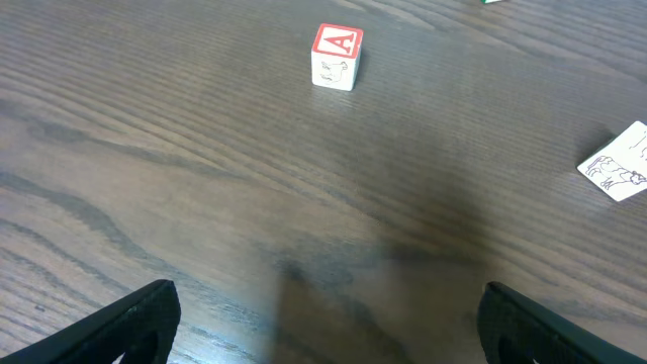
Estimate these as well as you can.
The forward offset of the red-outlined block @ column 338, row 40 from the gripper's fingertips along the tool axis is seventeen centimetres.
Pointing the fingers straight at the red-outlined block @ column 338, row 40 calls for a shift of one centimetre right and six centimetres up.
